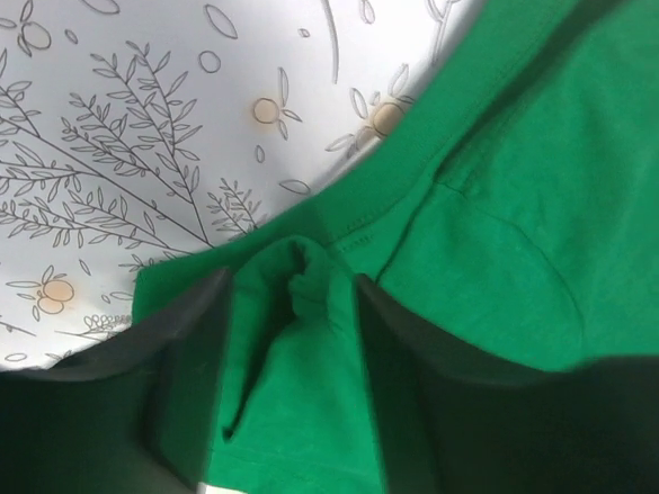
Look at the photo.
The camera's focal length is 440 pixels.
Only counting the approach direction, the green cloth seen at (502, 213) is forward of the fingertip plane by 3.1 centimeters.
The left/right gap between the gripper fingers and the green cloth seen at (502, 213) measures 8.2 centimeters to the right.
